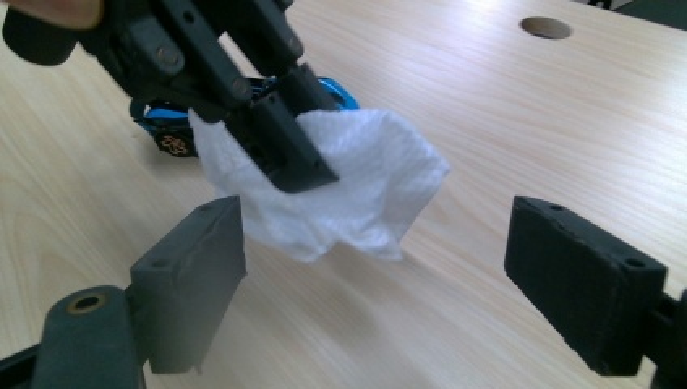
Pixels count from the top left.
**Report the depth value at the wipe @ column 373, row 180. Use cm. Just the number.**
13.2

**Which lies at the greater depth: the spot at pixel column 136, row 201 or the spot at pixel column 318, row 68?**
spot at pixel column 318, row 68

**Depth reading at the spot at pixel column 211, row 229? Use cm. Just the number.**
7.9

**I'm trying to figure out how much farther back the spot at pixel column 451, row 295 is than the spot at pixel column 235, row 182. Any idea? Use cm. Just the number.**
2.3

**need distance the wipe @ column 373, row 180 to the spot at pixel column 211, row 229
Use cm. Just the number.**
6.8

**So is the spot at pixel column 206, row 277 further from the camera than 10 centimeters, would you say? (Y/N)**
N

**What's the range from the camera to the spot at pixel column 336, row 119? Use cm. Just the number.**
12.7

